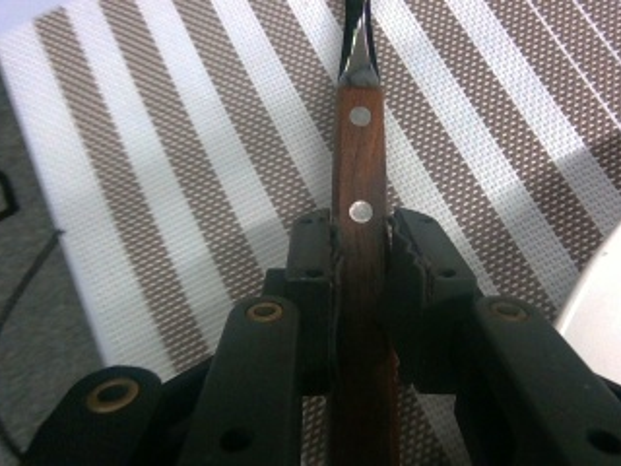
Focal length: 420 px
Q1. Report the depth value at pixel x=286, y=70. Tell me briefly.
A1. Depth: 5.3 inches.

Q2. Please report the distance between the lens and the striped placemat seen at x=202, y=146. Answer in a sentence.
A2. It's roughly 5.2 inches from the lens.

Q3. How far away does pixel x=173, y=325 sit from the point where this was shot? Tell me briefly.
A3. About 4.7 inches from the camera.

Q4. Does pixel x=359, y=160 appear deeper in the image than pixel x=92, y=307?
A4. No.

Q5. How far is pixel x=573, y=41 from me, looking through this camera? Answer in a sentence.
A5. I'd say 5.0 inches.

